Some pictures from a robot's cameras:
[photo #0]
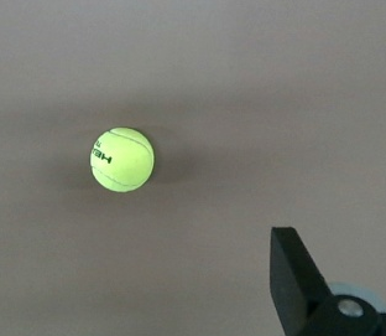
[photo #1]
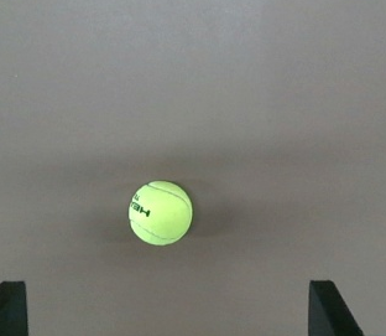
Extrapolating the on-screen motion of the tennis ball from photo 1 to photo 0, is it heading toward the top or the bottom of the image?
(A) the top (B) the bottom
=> A
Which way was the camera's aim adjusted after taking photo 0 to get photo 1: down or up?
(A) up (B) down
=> A
